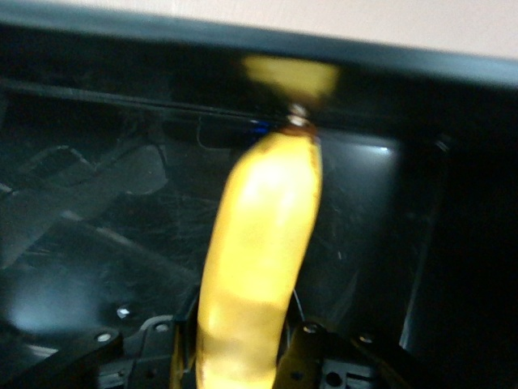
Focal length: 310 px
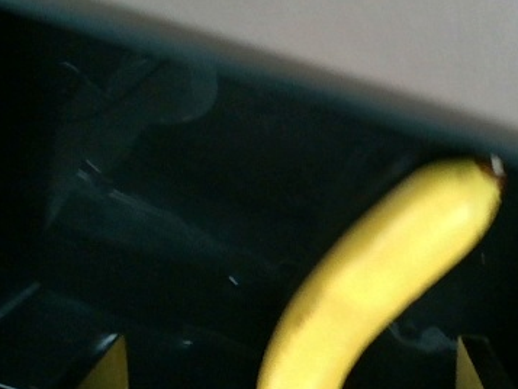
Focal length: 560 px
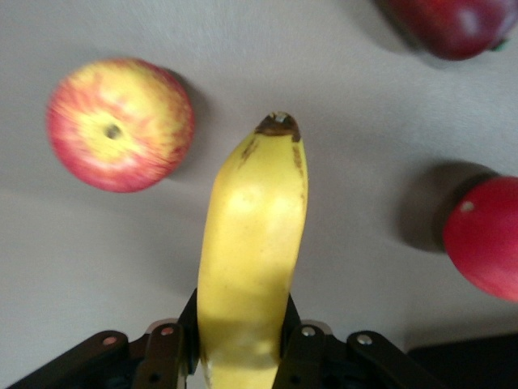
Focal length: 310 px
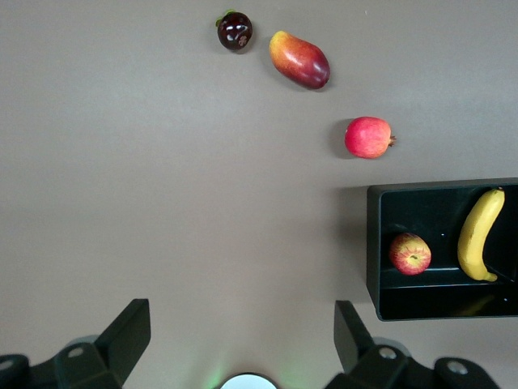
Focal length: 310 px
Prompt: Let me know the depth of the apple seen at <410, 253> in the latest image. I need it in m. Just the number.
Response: 0.573

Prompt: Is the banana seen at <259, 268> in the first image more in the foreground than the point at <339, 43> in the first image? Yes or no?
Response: No

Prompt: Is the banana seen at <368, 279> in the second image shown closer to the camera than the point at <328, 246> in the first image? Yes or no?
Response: No

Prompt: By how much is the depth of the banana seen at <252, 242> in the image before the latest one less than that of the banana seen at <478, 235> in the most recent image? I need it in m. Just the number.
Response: 0.479

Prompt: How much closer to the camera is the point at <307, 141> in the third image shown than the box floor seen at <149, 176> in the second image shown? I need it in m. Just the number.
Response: 0.060

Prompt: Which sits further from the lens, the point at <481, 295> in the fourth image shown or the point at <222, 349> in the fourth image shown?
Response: point at <222, 349> in the fourth image shown

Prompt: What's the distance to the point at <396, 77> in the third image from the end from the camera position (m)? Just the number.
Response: 0.238

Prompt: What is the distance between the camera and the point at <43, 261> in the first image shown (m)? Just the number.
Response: 0.175

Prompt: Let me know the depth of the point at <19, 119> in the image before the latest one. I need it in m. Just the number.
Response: 0.216

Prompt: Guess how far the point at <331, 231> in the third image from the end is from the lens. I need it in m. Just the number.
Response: 0.269

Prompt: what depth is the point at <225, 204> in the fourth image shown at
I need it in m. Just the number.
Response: 0.638

